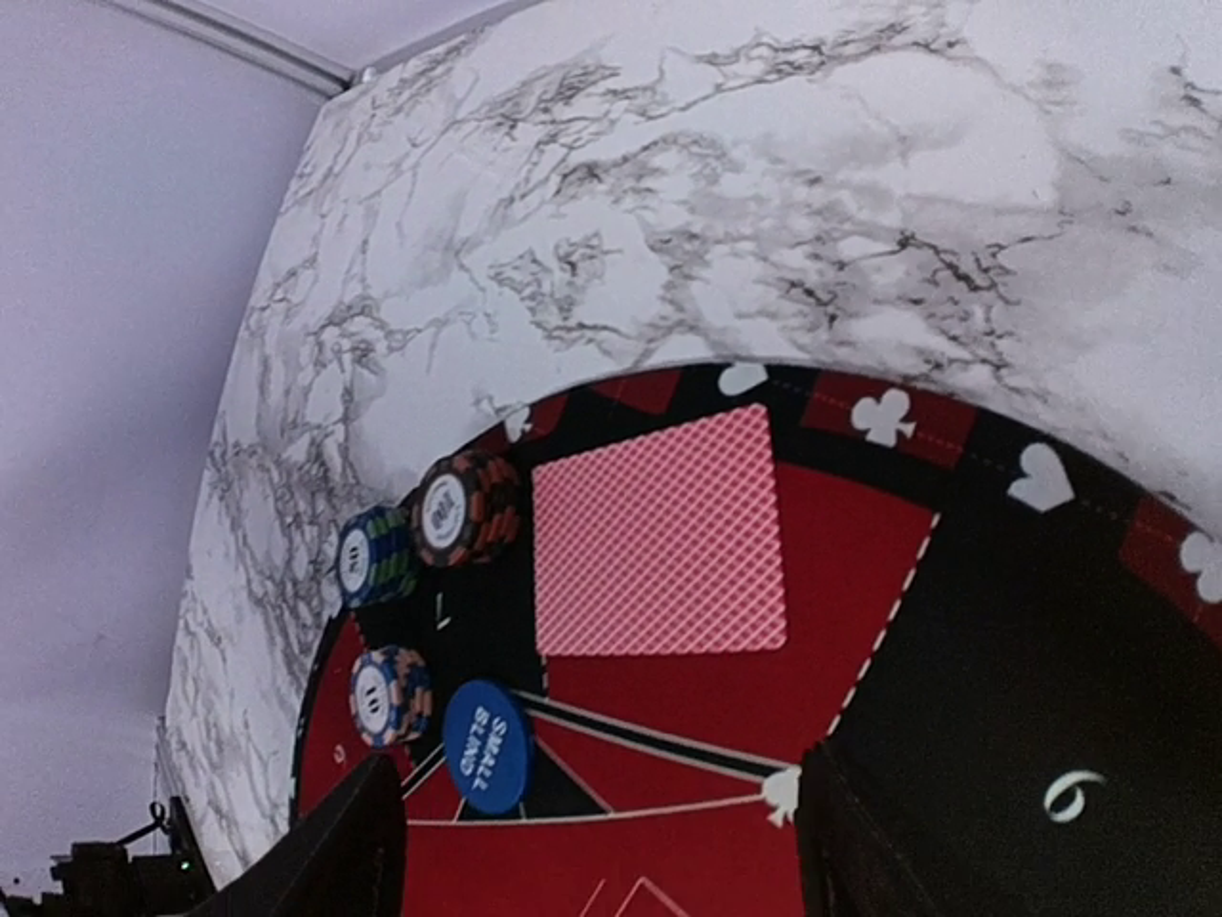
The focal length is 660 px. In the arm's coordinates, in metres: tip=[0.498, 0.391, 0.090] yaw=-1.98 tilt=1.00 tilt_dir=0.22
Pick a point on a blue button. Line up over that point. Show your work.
Blue button: at (487, 747)
Spot straight below the gripper: (800, 729)
Error right in the picture ≈ -0.115 m
Error up in the picture ≈ -0.014 m
Picture right, in the arm's axes = (cos(yaw), sin(yaw)) = (cos(-1.98), sin(-1.98)) = (-0.398, -0.917)
Picture up, in the arm's axes = (-sin(yaw), cos(yaw)) = (0.917, -0.398)
Move = error right · picture right + error up · picture up = -0.115 · (-0.398, -0.917) + (-0.014) · (0.917, -0.398) = (0.033, 0.111) m
New position = tip + move = (0.498, 0.391) + (0.033, 0.111) = (0.531, 0.502) m
Length of the move = √(0.033² + 0.111²) = 0.116 m
Lined up already (within 0.02 m)? 0.116 ≥ 0.02, so no
